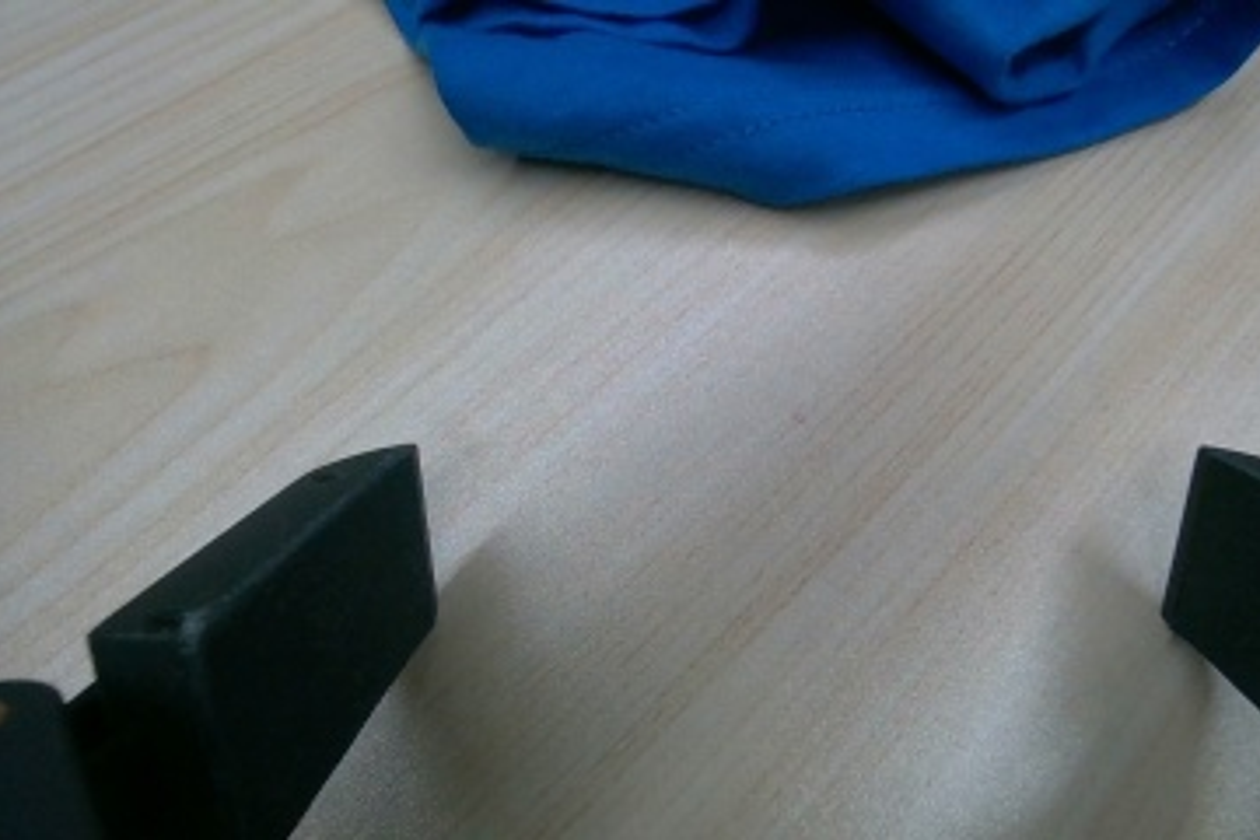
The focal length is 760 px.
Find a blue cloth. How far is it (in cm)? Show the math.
Pixel: (785, 103)
Edge pixels: (446, 103), (1191, 103)
Size in the image = 1191 − 446 = 745 px
Actual size ≈ 12.7 cm
Distance from the camera = focal length × actual size ÷ size in the image = 760 × 12.7 ÷ 745 = 13.0 cm
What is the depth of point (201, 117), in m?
0.136
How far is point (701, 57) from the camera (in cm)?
12.6
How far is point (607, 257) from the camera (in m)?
0.123
